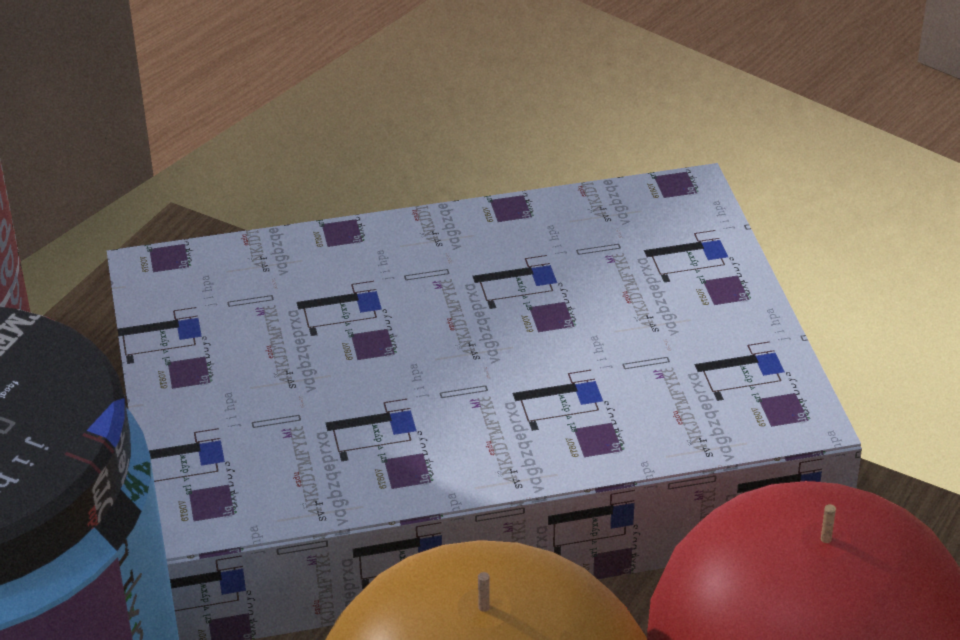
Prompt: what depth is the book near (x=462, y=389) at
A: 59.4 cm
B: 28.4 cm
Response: A

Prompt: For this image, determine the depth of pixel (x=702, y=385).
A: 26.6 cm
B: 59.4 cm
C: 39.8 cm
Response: B

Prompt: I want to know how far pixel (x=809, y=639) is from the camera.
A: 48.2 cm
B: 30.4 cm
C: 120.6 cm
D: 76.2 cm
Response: A

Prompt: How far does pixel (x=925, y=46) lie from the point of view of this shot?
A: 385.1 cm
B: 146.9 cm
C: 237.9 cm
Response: C

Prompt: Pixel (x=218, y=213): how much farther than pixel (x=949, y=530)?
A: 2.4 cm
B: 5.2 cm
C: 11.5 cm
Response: C

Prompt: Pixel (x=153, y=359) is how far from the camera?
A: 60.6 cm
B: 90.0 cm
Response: A

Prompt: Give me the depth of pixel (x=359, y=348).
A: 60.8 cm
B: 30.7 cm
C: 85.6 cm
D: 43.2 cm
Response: A

